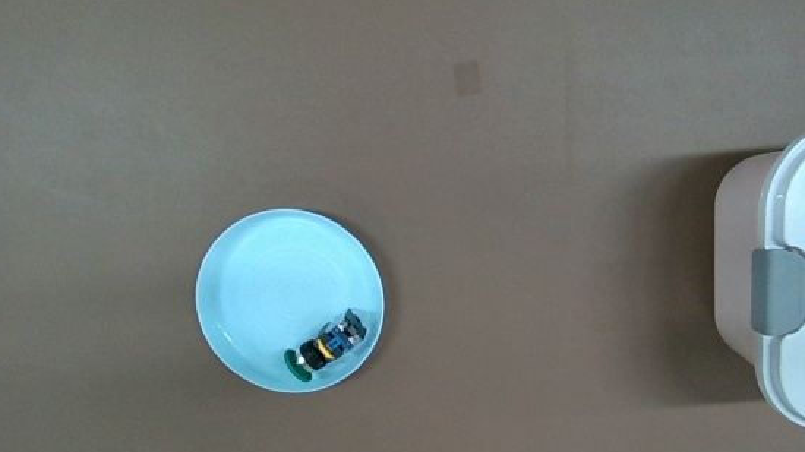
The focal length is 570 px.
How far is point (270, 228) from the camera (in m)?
0.554
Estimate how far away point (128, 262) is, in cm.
56.8
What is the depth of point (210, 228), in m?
0.561
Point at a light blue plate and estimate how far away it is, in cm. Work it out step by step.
Location: (281, 271)
Edges: (196, 301), (384, 301)
Apparent span = 384 - 196 = 188 px
Real span ≈ 18.2 cm
Depth = focal length × real span / apparent span = 570 × 18.2 / 188 = 55.2 cm
